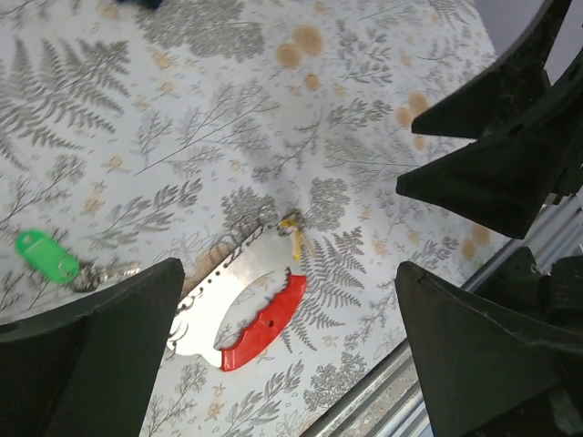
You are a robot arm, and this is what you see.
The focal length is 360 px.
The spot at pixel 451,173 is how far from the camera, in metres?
0.213 m
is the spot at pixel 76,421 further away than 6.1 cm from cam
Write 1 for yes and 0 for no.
1
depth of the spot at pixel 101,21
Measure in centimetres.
31.3 cm
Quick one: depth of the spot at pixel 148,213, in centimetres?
30.6 cm
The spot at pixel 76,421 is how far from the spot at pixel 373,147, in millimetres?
413 mm
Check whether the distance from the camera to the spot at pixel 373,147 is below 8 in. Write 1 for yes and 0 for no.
0
